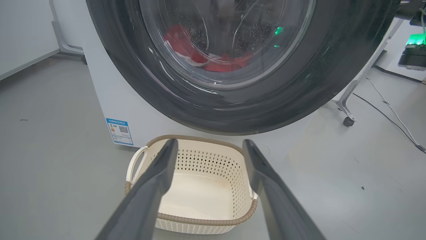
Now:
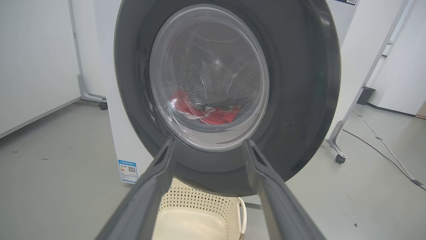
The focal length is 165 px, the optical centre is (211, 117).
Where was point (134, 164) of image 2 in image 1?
[126, 123]
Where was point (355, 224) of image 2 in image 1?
[362, 187]
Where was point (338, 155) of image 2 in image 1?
[347, 117]
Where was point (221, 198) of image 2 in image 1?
[227, 161]
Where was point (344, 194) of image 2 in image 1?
[351, 157]
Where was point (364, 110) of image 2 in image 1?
[371, 72]
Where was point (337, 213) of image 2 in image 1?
[345, 176]
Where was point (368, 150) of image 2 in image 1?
[375, 114]
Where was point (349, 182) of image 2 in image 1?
[356, 145]
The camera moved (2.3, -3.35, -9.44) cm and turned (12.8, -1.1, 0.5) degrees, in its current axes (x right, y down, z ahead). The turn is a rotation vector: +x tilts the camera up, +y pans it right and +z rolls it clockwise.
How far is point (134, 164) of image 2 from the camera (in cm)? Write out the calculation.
In image 1: (126, 123)
Lens distortion: small
Without the rotation = (126, 123) rotated by (-12.8, 1.1, -0.5) degrees = (127, 161)
Shift in x = 127 - 134 = -7 px, too small to triangulate
Depth ≈ 54.0 cm
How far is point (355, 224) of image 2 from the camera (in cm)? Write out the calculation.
In image 1: (362, 187)
Lens distortion: too large to triangulate
Depth ≈ 59.6 cm
